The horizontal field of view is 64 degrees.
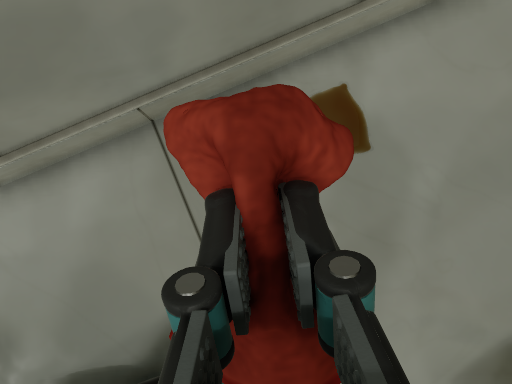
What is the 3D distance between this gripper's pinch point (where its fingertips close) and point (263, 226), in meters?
0.010

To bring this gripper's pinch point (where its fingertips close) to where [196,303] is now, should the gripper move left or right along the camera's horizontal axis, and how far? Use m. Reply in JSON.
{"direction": "left", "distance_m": 0.017}

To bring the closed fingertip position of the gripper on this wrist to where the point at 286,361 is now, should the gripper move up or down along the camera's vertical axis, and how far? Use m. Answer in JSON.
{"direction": "down", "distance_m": 0.038}

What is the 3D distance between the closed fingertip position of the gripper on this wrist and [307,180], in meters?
0.028

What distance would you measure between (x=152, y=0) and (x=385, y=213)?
410 mm

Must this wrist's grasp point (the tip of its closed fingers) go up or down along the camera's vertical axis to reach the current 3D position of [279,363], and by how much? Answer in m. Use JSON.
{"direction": "down", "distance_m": 0.039}

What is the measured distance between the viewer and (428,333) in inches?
22.62

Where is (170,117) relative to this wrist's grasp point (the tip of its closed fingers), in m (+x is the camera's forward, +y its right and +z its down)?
(0.020, -0.036, -0.043)

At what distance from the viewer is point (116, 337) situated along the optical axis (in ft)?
1.943

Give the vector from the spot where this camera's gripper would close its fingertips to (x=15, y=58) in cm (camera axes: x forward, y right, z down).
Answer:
(22.5, -21.5, -13.3)

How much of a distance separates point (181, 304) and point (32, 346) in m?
0.620

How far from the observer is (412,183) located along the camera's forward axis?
1.938 feet

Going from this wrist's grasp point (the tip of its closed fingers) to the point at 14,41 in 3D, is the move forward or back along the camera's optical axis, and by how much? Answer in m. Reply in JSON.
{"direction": "forward", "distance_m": 0.204}

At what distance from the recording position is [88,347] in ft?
1.945

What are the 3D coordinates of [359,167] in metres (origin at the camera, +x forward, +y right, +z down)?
(0.595, 0.150, -0.036)

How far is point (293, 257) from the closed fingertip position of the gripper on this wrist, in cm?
2.6

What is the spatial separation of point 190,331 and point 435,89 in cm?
60.7

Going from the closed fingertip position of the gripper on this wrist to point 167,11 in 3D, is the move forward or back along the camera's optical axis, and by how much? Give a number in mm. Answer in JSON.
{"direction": "forward", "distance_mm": 250}

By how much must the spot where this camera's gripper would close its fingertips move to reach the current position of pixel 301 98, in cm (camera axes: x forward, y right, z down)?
(0.3, 1.2, -4.7)

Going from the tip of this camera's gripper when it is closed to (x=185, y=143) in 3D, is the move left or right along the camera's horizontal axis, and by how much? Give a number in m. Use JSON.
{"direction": "left", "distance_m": 0.029}
